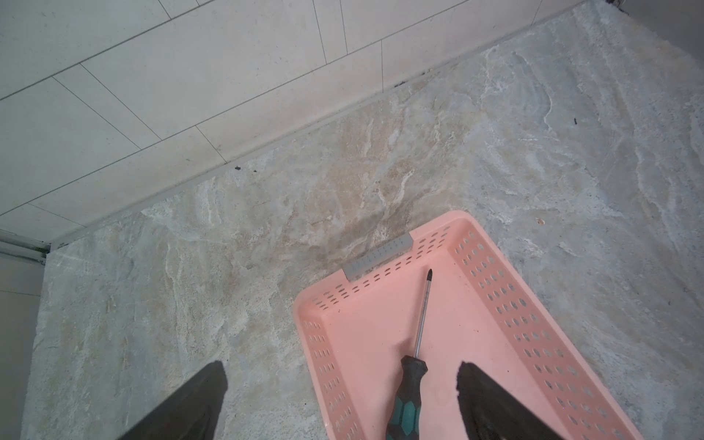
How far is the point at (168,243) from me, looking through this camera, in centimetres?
41.2 cm
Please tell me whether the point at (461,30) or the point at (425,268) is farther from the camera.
the point at (461,30)
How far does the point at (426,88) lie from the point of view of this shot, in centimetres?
43.8 cm
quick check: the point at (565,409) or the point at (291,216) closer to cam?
the point at (565,409)
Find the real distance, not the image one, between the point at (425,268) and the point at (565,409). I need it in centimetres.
17.9 cm
